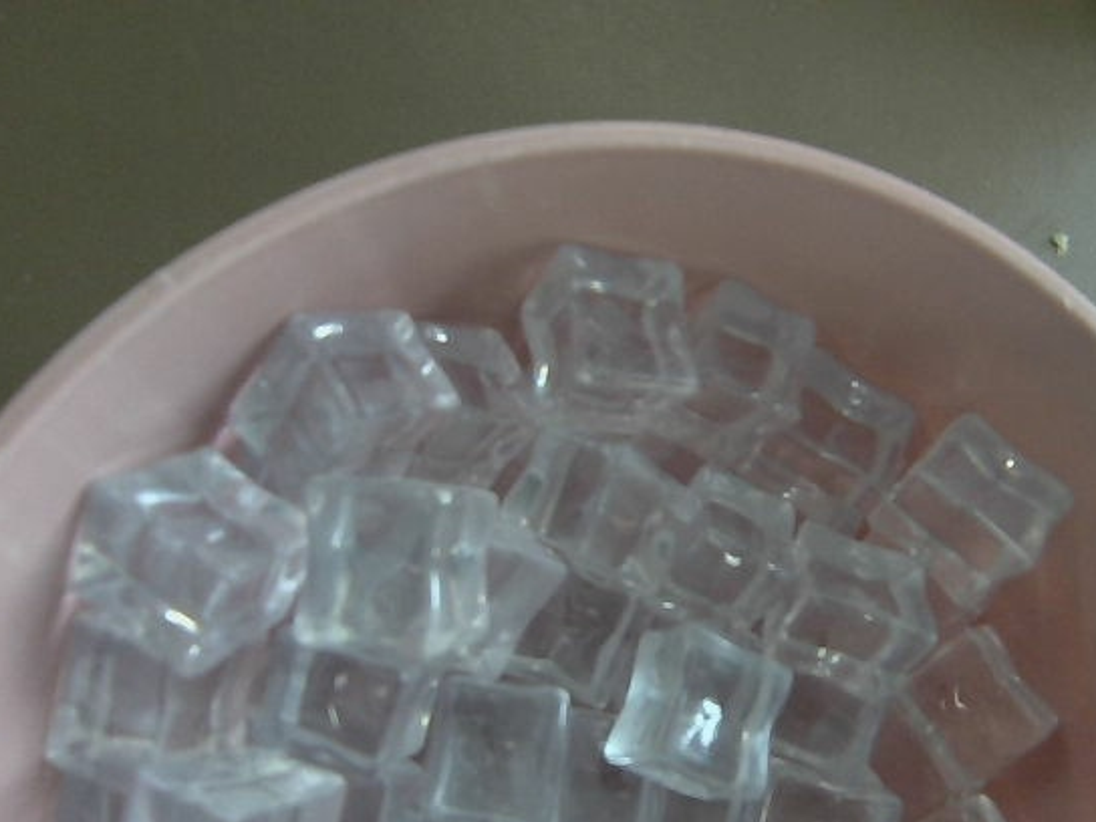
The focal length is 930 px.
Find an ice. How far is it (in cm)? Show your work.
Position in the image: (186, 553)
Edges: (89, 488), (279, 620)
Size in pixels = √((279 - 89)² + (620 - 488)²) = 231 px
True size ≈ 3.1 cm
Depth = focal length · true size / size in pixels = 930 · 3.1 / 231 = 12.5 cm
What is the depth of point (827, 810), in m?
0.17
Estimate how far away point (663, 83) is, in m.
0.23
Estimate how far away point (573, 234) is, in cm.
14.1
